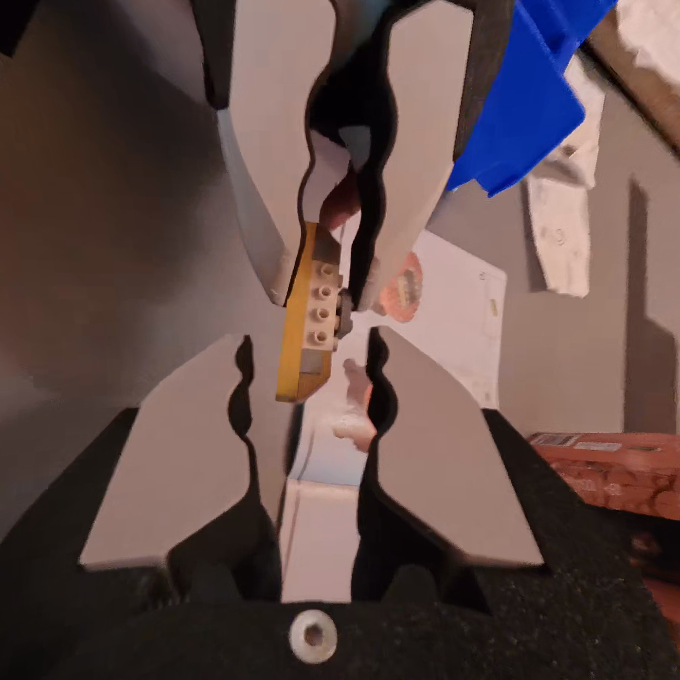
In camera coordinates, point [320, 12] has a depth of 11 cm.
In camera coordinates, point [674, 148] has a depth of 62 cm.
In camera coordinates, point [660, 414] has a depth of 48 cm.
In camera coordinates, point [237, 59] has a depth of 11 cm.
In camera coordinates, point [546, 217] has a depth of 40 cm.
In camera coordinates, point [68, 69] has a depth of 20 cm.
